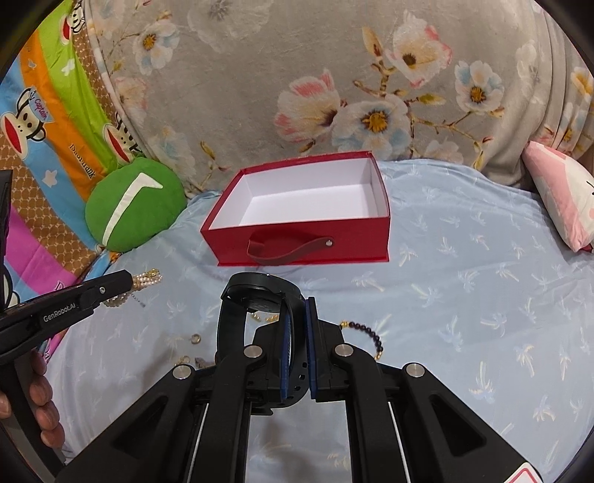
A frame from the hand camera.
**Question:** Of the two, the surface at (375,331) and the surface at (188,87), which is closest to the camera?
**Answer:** The surface at (375,331)

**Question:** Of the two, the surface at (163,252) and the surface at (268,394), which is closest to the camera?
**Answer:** The surface at (268,394)

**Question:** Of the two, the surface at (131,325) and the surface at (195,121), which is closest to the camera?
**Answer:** The surface at (131,325)

